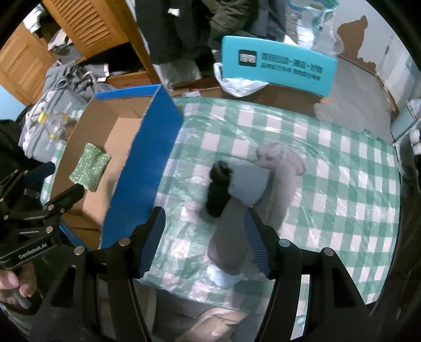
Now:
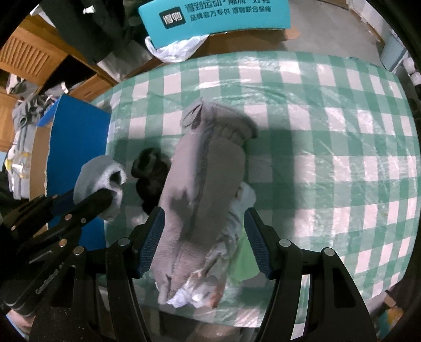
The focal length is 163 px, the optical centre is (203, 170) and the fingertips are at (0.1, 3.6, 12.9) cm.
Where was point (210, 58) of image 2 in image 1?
[278, 110]
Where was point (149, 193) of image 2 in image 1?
[219, 195]
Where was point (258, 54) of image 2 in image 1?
[308, 119]
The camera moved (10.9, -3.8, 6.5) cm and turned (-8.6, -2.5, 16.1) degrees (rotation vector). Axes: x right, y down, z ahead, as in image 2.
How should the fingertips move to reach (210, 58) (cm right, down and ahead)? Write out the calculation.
Same point in image 1: (278, 110)
Lens distortion: too large to triangulate
Depth ~ 20.4 cm
Right of the camera ~ 1.0 cm
Down from the camera ~ -17.0 cm
Offset = (right, down, depth) - fingertips = (1.0, -17.0, 20.4) - (0.1, 3.6, 12.9) = (0.9, -20.6, 7.5) cm
Is that point where the fingertips would close? no
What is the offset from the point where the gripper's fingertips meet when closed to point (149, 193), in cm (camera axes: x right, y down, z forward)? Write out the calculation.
Same point in image 1: (219, 195)
Lens distortion: small
Corrected for the turn = (219, 195) rotated by (8.6, 2.5, -16.1) degrees = (229, 164)
Disparity in x = 229 - 149 = 80 px
Pixels from centre = 229 - 203 = 26 px
Depth = (focal length * move right - pixels from centre * move ahead) / disparity = (163 * 10.9 - 26 * 6.5) / 80 = (1776.7 - 169) / 80 = 1607.7 / 80 = 20.1 cm
Right of the camera ~ -7.1 cm
Down from the camera ~ 3.0 cm
Offset = (right, down, depth) - fingertips = (-7.1, 3.0, 20.1) - (0.1, 3.6, 12.9) = (-7.2, -0.6, 7.2) cm
Is that point where the fingertips would close? no
